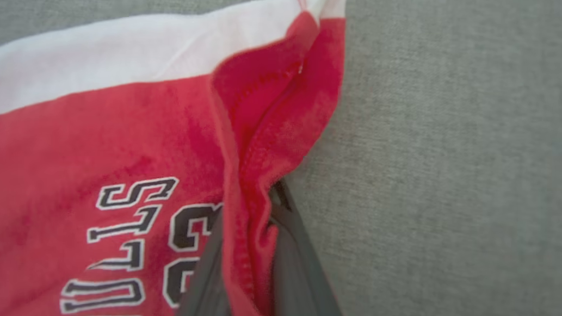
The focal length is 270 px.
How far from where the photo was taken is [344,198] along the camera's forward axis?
9.4 cm

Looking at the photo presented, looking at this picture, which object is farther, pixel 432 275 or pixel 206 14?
pixel 206 14

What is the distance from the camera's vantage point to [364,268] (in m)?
0.090

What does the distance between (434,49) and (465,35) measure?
0.046 ft

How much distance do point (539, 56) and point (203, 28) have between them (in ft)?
0.435

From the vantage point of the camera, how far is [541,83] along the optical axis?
9.9 centimetres

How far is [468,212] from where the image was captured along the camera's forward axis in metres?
0.091

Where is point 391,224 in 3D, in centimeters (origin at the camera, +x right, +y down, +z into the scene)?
(3.8, 2.3, 9.2)

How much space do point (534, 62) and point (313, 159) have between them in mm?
91

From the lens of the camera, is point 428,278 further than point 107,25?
No

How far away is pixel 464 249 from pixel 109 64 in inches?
6.13

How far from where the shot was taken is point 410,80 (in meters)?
0.102

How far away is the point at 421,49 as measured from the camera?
0.104m

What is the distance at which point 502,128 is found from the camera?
96 millimetres

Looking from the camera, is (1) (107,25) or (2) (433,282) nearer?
(2) (433,282)

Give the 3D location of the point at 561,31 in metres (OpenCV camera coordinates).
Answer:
(0.110, -0.050, 0.104)

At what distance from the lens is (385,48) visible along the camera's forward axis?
0.345 ft

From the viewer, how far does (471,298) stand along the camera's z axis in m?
0.087

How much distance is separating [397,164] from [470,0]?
0.075m

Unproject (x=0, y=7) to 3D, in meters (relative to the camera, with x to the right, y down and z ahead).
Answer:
(-0.143, -0.077, 0.123)
